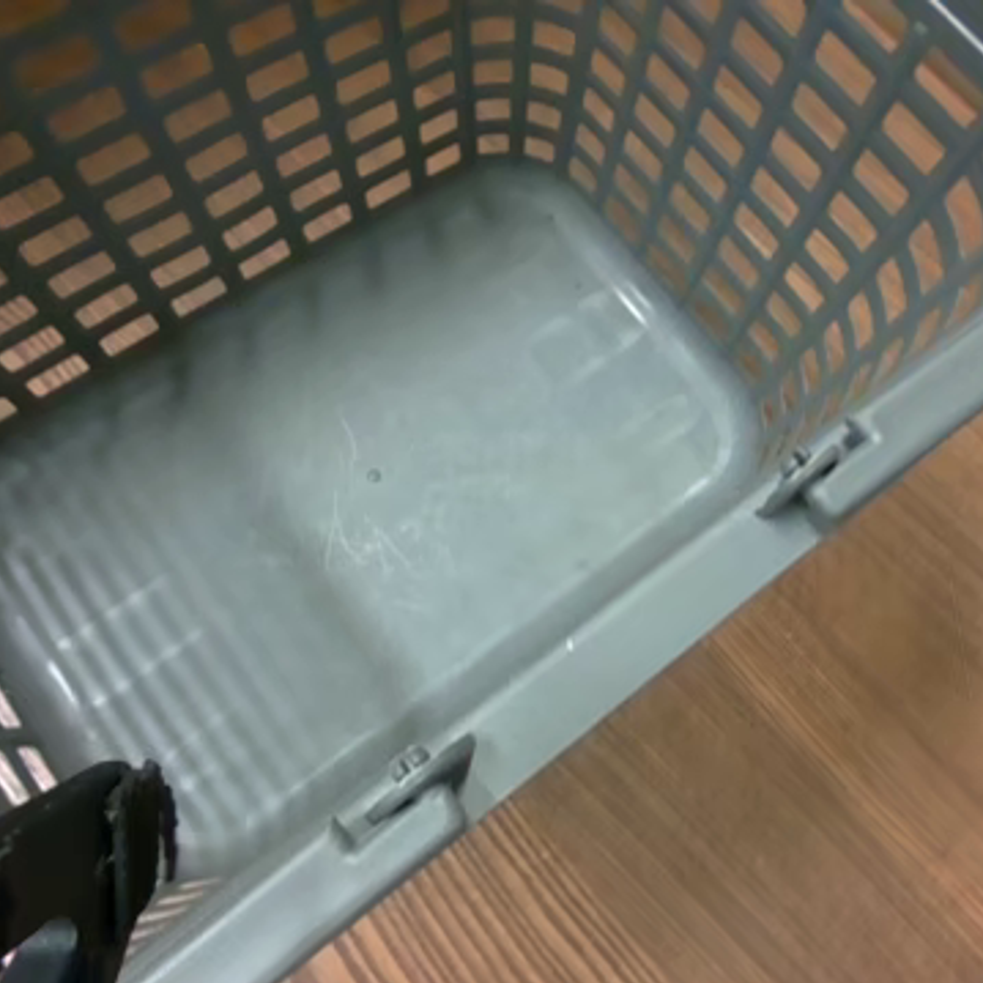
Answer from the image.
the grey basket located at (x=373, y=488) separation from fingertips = 0.35 m
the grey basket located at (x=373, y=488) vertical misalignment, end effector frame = down: 0.11 m
